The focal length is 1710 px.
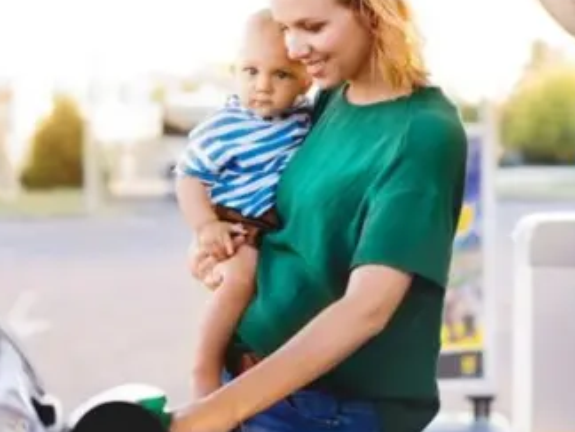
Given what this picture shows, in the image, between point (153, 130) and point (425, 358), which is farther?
point (153, 130)

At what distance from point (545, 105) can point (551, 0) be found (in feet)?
76.8

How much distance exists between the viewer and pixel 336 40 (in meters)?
2.10

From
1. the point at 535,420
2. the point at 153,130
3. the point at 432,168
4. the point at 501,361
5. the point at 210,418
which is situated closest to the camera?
the point at 210,418

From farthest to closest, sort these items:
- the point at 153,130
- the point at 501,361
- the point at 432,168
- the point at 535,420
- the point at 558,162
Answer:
the point at 558,162 > the point at 153,130 > the point at 501,361 > the point at 535,420 > the point at 432,168

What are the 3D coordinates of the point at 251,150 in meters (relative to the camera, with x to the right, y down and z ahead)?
(-0.05, -0.09, 2.47)

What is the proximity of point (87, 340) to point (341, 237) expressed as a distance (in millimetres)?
11218

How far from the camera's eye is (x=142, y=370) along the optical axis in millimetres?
11391

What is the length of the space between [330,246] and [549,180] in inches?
1100

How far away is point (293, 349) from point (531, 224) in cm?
257

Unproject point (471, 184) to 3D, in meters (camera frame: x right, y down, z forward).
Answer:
(0.74, -0.13, 6.95)

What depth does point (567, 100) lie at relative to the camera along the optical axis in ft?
86.9

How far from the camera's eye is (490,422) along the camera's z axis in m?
7.06

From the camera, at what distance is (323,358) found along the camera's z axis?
1.92 m

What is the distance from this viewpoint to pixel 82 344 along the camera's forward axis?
42.5 feet

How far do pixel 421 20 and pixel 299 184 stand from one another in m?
0.27

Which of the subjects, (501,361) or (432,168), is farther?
(501,361)

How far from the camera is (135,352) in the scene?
12.4 metres

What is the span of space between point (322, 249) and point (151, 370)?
9367 mm

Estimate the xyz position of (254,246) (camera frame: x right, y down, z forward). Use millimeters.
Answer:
(-47, 43, 2423)

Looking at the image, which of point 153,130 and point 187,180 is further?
point 153,130

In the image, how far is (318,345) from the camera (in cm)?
191

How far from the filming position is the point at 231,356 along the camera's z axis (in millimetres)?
2437
